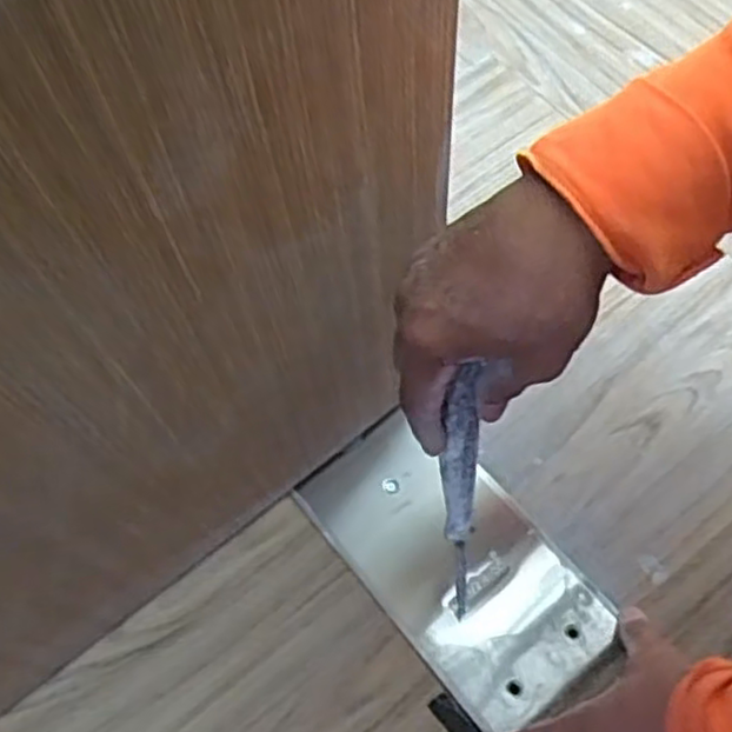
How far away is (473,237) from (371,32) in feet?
0.32

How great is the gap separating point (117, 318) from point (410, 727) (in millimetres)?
380

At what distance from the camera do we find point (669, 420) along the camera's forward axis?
0.65m

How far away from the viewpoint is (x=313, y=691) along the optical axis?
58.5 cm

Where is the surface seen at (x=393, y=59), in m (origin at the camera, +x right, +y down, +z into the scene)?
(0.011, -0.126, 0.329)

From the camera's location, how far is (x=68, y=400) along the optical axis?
361 millimetres

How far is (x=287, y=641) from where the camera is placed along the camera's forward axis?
601 mm

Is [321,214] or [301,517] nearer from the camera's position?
[321,214]

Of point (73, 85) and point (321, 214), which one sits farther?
point (321, 214)

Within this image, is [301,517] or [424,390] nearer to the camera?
[424,390]

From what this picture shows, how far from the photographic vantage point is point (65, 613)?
528mm

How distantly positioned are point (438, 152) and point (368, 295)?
0.330 ft

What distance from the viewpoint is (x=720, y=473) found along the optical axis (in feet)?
2.08

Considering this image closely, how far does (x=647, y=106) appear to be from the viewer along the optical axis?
0.32m

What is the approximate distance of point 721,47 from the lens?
32.8 cm

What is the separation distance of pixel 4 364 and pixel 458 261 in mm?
190

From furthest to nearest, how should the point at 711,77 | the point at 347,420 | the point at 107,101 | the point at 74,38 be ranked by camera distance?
the point at 347,420 → the point at 711,77 → the point at 107,101 → the point at 74,38

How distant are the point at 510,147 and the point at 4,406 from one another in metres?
0.55

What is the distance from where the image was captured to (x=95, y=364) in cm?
35.5

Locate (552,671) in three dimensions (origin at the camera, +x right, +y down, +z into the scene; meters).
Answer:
(0.131, 0.214, 0.579)

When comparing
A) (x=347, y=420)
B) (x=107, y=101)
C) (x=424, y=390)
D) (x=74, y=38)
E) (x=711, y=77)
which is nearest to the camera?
(x=74, y=38)

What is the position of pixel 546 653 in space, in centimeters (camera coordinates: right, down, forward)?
(12.8, 20.3, 58.4)

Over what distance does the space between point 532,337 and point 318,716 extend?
0.36 meters
